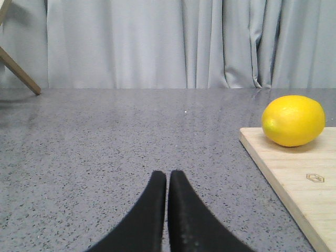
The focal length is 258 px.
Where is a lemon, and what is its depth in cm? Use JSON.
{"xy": [293, 120], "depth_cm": 30.2}
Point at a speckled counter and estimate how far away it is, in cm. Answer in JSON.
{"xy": [105, 141], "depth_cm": 39.1}
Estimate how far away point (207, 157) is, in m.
0.346
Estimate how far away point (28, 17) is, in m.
0.645
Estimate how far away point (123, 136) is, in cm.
41.2
